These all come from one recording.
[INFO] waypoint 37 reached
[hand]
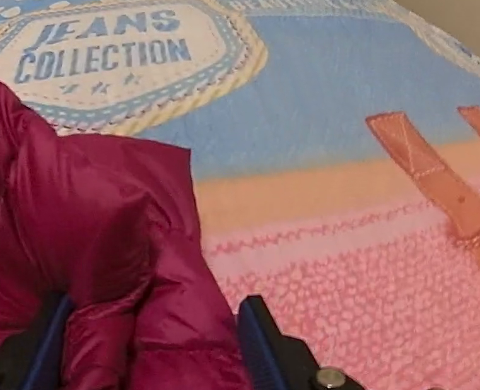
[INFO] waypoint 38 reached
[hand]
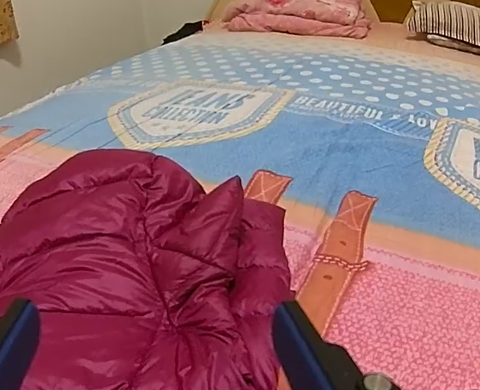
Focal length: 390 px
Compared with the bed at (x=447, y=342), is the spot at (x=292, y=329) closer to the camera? Yes.
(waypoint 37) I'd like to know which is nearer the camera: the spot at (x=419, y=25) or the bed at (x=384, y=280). The bed at (x=384, y=280).
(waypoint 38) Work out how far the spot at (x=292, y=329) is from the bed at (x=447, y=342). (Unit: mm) About 249 mm.
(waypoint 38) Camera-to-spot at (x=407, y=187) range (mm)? About 481 mm.
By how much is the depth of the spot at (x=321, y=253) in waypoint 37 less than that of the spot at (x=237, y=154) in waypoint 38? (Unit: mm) 344 mm.
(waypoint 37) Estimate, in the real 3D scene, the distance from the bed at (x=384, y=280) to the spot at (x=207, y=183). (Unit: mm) About 118 mm.
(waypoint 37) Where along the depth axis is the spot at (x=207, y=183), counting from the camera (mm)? About 235 mm.
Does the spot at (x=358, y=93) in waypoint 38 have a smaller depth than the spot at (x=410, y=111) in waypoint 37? No.
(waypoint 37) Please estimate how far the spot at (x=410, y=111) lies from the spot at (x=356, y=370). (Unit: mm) About 247 mm.
